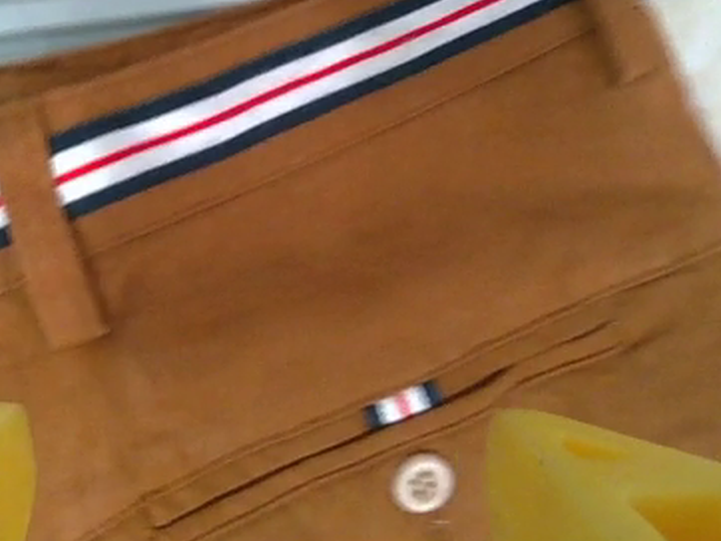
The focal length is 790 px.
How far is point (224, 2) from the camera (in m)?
0.257
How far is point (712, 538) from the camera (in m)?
0.072
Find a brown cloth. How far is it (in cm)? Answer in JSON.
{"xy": [259, 247], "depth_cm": 20.9}
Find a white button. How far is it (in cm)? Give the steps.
Pixel: (423, 482)
Edges: (393, 483), (453, 483)
Size in the image = 453 - 393 = 60 px
Real size ≈ 1.6 cm
Distance = focal length · real size / size in the image = 790 · 1.6 / 60 = 21.1 cm
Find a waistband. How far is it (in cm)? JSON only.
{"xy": [82, 164], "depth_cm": 19.9}
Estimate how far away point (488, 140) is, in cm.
22.9
